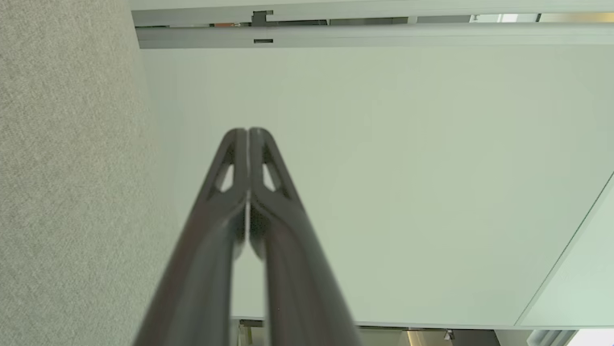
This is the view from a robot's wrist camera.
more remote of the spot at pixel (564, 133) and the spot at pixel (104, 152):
the spot at pixel (564, 133)
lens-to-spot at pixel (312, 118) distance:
786 millimeters
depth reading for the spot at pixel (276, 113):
773 millimeters
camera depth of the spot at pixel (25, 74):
182 millimeters
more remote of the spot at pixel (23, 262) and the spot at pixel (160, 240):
the spot at pixel (160, 240)
